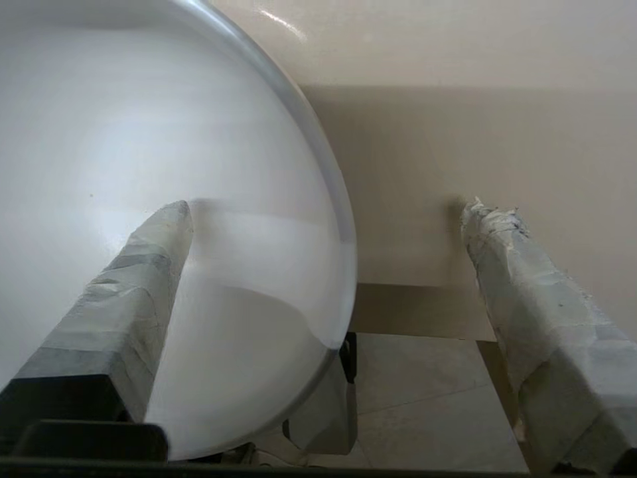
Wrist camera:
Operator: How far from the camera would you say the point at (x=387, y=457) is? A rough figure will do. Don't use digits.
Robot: One hundred fifty-one centimetres
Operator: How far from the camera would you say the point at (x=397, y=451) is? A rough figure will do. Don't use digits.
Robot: One hundred fifty centimetres
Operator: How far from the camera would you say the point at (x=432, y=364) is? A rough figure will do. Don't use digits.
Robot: One hundred thirty-three centimetres
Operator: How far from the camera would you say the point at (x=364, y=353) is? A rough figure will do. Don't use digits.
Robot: One hundred thirty-two centimetres
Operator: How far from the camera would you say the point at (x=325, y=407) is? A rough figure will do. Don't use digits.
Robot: One hundred nine centimetres
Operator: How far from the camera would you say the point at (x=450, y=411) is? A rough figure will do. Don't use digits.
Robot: One hundred forty centimetres
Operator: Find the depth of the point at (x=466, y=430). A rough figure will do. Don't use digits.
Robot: One hundred forty-three centimetres
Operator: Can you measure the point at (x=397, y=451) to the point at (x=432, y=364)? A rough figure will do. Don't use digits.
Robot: Forty centimetres
